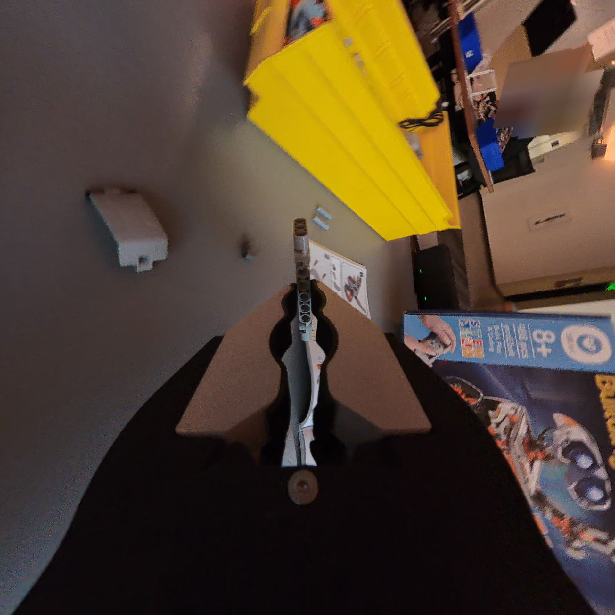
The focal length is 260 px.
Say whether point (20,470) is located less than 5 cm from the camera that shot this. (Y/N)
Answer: N
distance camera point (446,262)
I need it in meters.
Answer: 0.456 m
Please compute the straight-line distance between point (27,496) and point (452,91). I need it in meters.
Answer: 2.829 m
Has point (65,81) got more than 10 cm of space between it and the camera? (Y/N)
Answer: Y
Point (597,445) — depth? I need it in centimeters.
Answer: 25.9 cm
